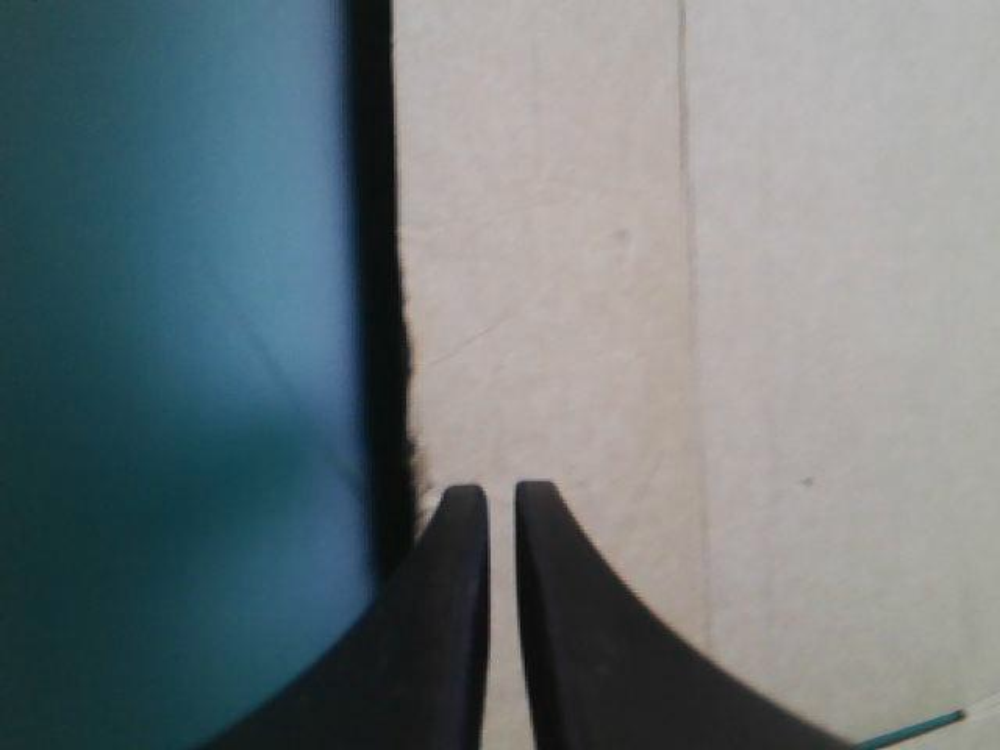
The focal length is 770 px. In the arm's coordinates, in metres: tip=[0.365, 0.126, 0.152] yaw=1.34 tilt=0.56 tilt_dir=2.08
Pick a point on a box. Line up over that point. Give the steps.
Box: pixel (703, 313)
Spot straight below the gripper: (363, 466)
Error right in the picture ≈ 0.118 m
Error up in the picture ≈ 0.038 m
Picture right, in the arm's axes = (cos(yaw), sin(yaw)) = (cos(1.34), sin(1.34)) = (0.229, 0.973)
Picture up, in the arm's axes = (-sin(yaw), cos(yaw)) = (-0.973, 0.229)
Move = error right * picture right + error up * picture up = 0.118 * (0.229, 0.973) + 0.038 * (-0.973, 0.229) = (-0.010, 0.124) m
New position = tip + move = (0.365, 0.126) + (-0.010, 0.124) = (0.355, 0.250) m
Distance to move = sqrt((-0.010)^2 + 0.124^2) = 0.124 m
Lined up before the move (within 0.02 m)? 0.124 >= 0.02, so no
